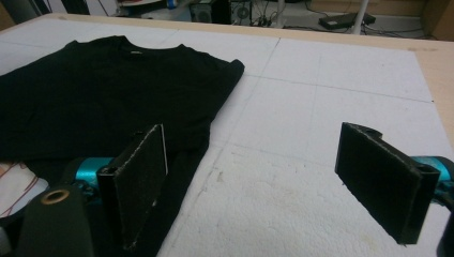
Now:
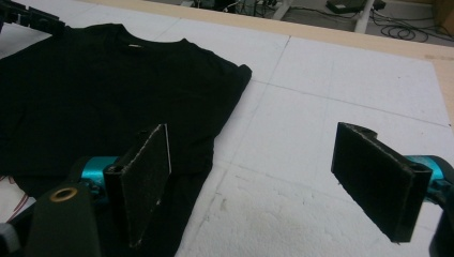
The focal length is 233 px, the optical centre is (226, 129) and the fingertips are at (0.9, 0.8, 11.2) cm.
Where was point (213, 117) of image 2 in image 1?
[209, 104]
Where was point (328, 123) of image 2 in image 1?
[317, 105]
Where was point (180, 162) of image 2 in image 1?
[177, 138]
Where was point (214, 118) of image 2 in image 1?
[210, 105]
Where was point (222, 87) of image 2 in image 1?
[217, 80]
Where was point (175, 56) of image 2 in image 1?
[173, 58]
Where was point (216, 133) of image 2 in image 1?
[212, 118]
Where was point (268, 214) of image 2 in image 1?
[262, 183]
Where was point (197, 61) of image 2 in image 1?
[194, 61]
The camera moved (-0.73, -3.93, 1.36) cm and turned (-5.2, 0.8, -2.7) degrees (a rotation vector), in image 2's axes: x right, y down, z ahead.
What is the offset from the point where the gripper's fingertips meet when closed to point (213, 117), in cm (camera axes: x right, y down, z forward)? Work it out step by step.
Match in image 1: (209, 104)
Lens distortion: small
Without the rotation = (209, 104) rotated by (5.2, -0.8, 2.7) degrees = (207, 81)
Parallax in y = 81 - 117 = -36 px
Pixels from centre = 81 - 129 = -48 px
Depth = (focal length * move down - pixels from centre * move ahead) / parallax = (233 * (-3.93) - (-48) * 1.36) / (-36) = (-915.69 - (-65.28)) / (-36) = -850.41 / (-36) = 23.6 cm
Right of the camera = (x - centre x) * depth / focal length = (213 - 226) * 23.6 / 233 = -1.3 cm
Down from the camera = (y - centre y) * depth / focal length = (117 - 129) * 23.6 / 233 = -1.2 cm
Offset = (right, down, depth) - fingertips = (-1.3, -1.2, 23.6) - (0.9, 0.8, 11.2) = (-2.2, -2.0, 12.4) cm
Between the fingers? no
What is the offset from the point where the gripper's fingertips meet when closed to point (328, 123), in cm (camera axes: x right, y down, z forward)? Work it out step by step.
Match in image 1: (317, 105)
Lens distortion: small
Without the rotation = (317, 105) rotated by (5.2, -0.8, 2.7) degrees = (316, 88)
Parallax in y = 88 - 123 = -35 px
Pixels from centre = 88 - 129 = -41 px
Depth = (focal length * move down - pixels from centre * move ahead) / parallax = (233 * (-3.93) - (-41) * 1.36) / (-35) = (-915.69 - (-55.76)) / (-35) = -859.93 / (-35) = 24.6 cm
Right of the camera = (x - centre x) * depth / focal length = (328 - 226) * 24.6 / 233 = 10.8 cm
Down from the camera = (y - centre y) * depth / focal length = (123 - 129) * 24.6 / 233 = -0.6 cm
Offset = (right, down, depth) - fingertips = (10.8, -0.6, 24.6) - (0.9, 0.8, 11.2) = (9.9, -1.4, 13.4) cm
Between the fingers? no
